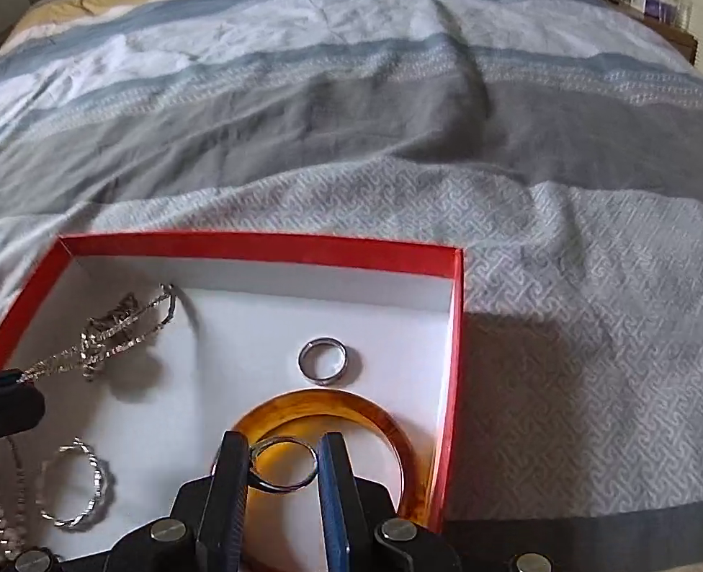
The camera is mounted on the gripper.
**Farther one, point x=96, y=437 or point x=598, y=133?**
point x=598, y=133

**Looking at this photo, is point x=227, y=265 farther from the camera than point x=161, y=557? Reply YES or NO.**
YES

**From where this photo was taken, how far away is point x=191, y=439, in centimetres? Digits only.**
16

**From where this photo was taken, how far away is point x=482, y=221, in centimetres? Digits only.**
22

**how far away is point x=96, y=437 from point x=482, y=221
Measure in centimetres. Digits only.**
21

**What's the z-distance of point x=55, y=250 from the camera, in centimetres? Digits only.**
20

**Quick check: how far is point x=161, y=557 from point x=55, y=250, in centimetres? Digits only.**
20

